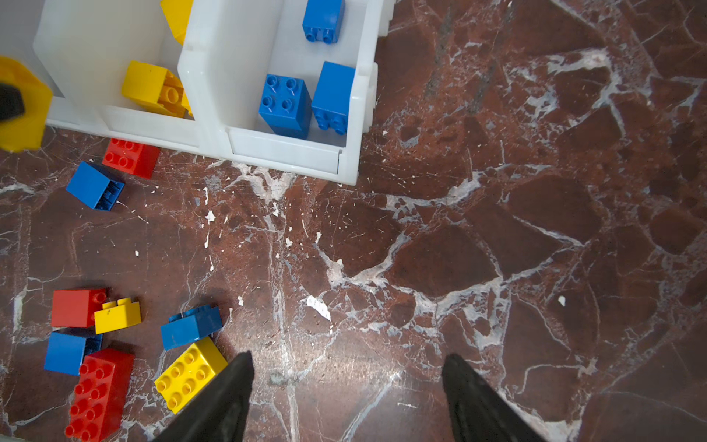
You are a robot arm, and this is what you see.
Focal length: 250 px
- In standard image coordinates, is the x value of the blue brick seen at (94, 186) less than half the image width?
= yes
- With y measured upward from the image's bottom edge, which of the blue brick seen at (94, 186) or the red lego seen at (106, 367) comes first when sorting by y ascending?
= the red lego
